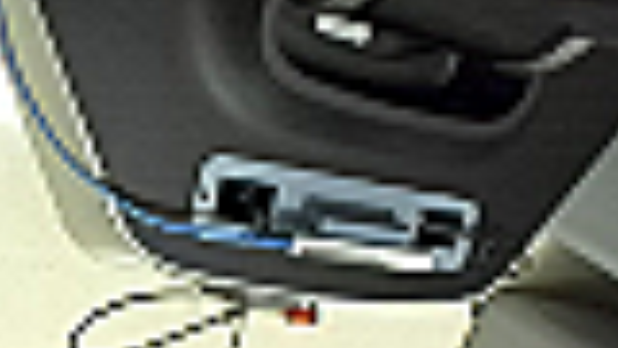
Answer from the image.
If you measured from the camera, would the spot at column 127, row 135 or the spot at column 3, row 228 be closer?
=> The spot at column 127, row 135.
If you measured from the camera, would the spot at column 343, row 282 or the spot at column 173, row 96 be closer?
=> The spot at column 173, row 96.
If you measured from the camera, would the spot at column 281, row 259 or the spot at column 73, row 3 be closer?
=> The spot at column 73, row 3.
